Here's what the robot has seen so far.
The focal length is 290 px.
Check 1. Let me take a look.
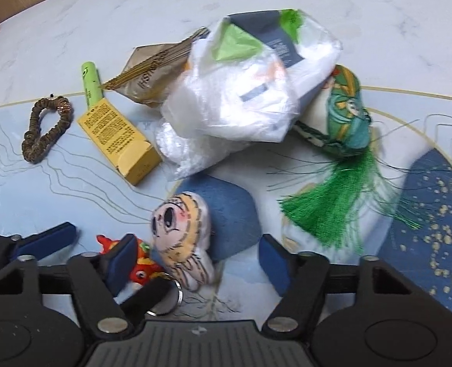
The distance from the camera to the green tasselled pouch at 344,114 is 16.3 cm.
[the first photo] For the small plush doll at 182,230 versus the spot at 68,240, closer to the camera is the small plush doll at 182,230.
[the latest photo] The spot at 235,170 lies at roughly 20.6 cm from the camera.
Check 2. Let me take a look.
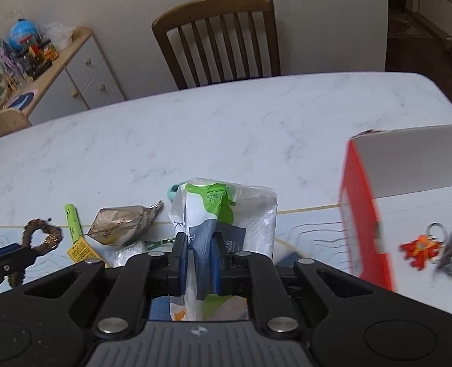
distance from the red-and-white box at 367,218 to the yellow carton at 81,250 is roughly 33.3 cm
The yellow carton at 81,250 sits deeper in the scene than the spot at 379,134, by 8.1 cm.
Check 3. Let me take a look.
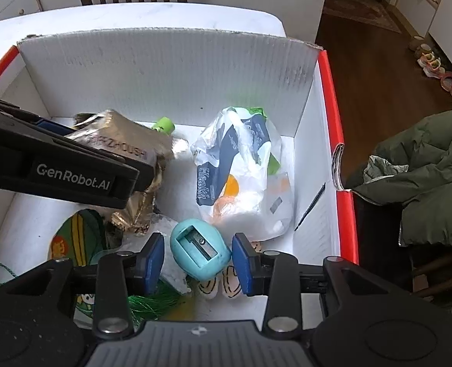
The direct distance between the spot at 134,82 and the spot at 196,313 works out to 20.3 cm.
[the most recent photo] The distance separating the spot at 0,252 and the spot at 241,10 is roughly 48.1 cm.
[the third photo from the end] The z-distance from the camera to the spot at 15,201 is 23.2 cm.
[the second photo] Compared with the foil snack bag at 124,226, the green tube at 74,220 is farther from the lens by 7.0 cm.
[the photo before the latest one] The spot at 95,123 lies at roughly 56.9 cm from the camera.
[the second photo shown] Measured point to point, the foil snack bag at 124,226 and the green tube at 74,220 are 13.1 cm apart.
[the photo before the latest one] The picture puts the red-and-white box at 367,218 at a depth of 22.7 cm.
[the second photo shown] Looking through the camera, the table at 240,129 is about 46.3 cm away.
